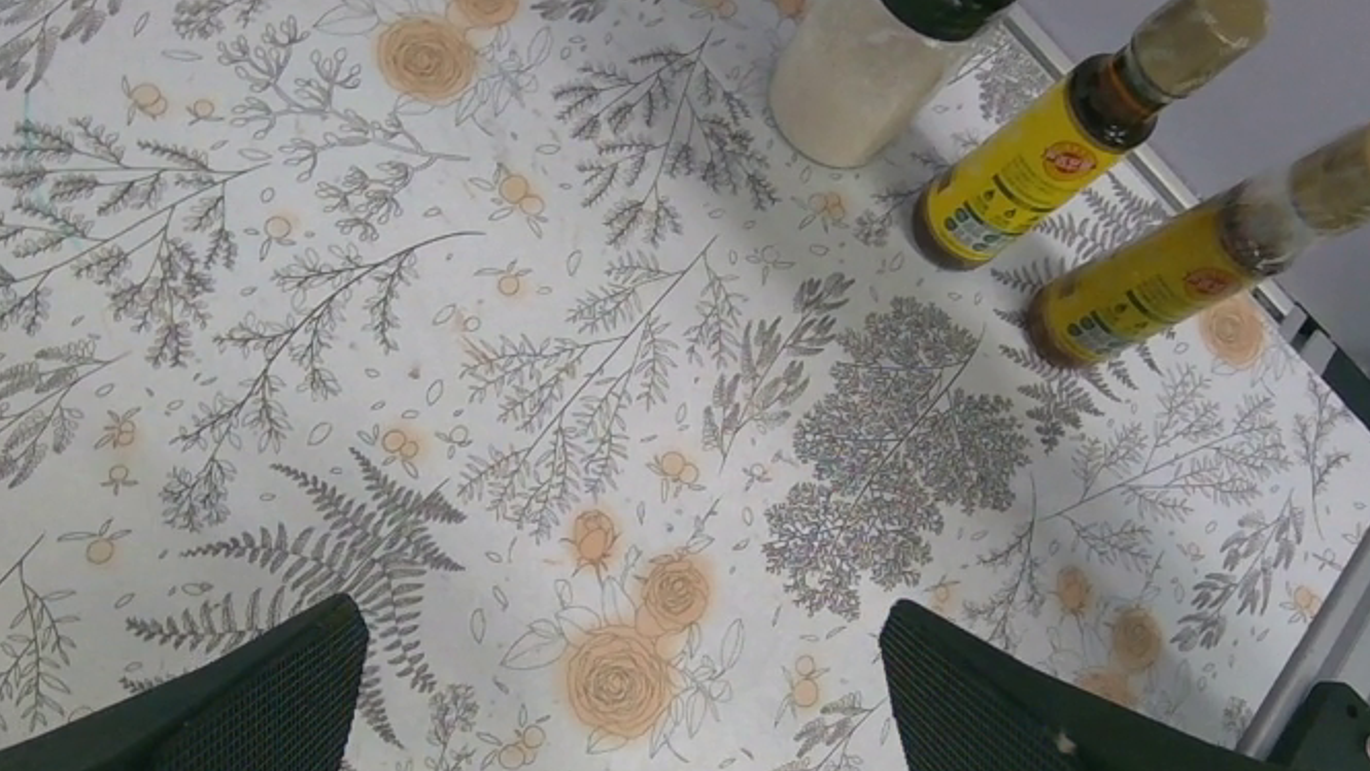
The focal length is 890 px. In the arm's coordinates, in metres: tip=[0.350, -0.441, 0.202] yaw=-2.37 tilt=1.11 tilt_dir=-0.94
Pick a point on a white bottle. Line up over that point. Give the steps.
White bottle: pixel (874, 50)
Where the gripper would land: (494, 658)
Offset right in the image ≈ 0.125 m
Offset up in the image ≈ 0.226 m
Image right, in the arm's axes = (cos(yaw), sin(yaw)) = (cos(-2.37), sin(-2.37)) = (-0.717, -0.697)
Image up, in the arm's axes = (-sin(yaw), cos(yaw)) = (0.697, -0.717)
Move = offset right * image right + offset up * image up = 0.125 * (-0.717, -0.697) + 0.226 * (0.697, -0.717) = (0.068, -0.249) m
Target = tip + move = (0.350, -0.441) + (0.068, -0.249) = (0.418, -0.690) m
Length of the move = sqrt(0.068^2 + (-0.249)^2) = 0.258 m
Lined up already (within 0.02 m)? 0.258 >= 0.02, so no
